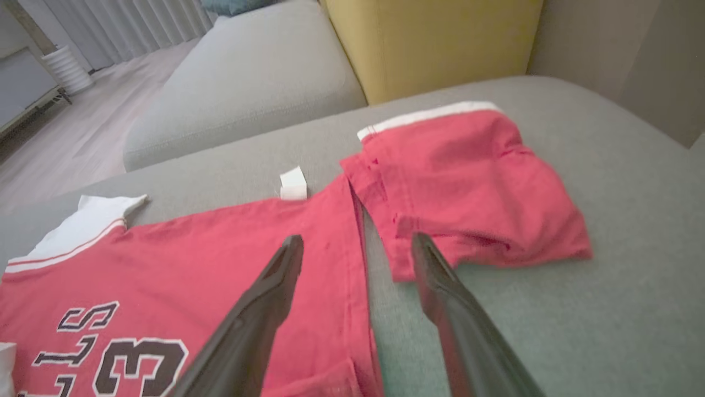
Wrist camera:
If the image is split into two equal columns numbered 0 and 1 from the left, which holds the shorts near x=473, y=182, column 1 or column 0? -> Column 1.
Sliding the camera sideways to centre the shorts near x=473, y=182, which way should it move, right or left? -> Right.
